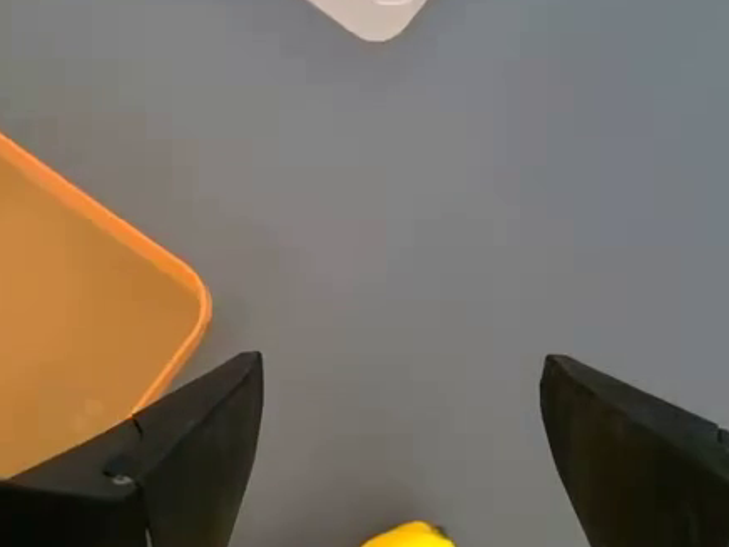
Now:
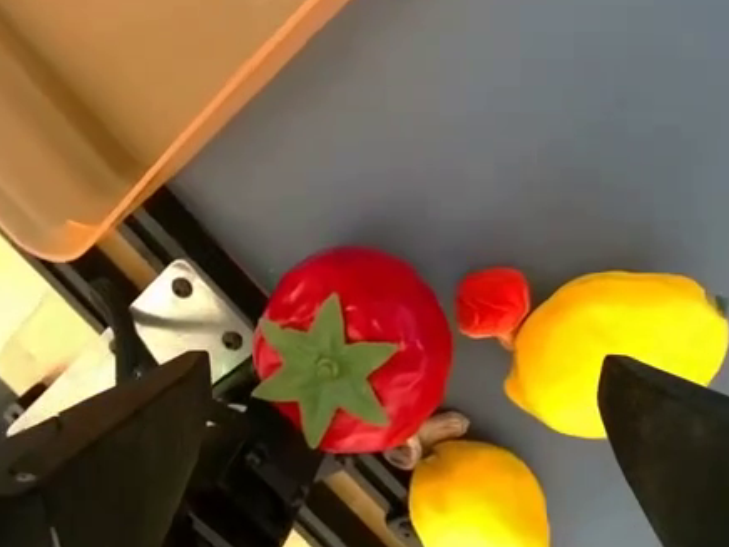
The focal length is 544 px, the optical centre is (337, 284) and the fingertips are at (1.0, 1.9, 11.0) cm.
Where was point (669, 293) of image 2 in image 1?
[407, 536]
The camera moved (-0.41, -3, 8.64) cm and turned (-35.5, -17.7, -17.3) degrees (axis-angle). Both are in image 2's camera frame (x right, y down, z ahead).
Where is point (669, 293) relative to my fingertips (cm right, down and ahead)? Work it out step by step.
Match in image 1: (407, 536)
Lens distortion: small
With the camera's turn undone = (407, 536) rotated by (35.5, 17.7, 17.3) degrees = (550, 224)
Parallax in x = 550 - 669 = -119 px
Pixels from centre = 550 - 337 = 213 px
Depth = (focal length · move right - pixels from centre · move ahead) / parallax = (544 · (-0.41) - 213 · 8.64) / (-119) = (-223.04 - 1840.32) / (-119) = -2063.36 / (-119) = 17.3 cm
Right of the camera = (x - centre x) · depth / focal length = (669 - 337) · 17.3 / 544 = 10.6 cm
Down from the camera = (y - centre y) · depth / focal length = (293 - 284) · 17.3 / 544 = 0.3 cm
Offset = (right, down, depth) - fingertips = (10.6, 0.3, 17.3) - (1.0, 1.9, 11.0) = (9.6, -1.6, 6.3) cm
If I closed now, would that point be between the fingertips? no
